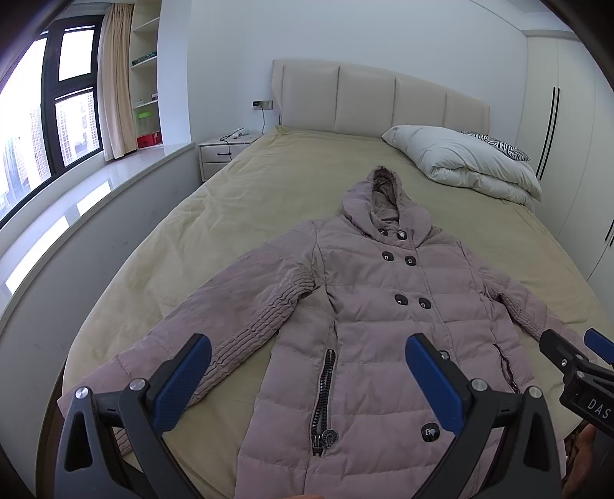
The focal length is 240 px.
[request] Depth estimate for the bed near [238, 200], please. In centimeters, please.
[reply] 64.7 cm
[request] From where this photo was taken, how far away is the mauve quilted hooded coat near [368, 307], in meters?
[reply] 0.334 m
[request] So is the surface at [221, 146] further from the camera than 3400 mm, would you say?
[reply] no
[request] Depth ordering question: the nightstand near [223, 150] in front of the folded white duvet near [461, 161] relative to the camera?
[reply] no
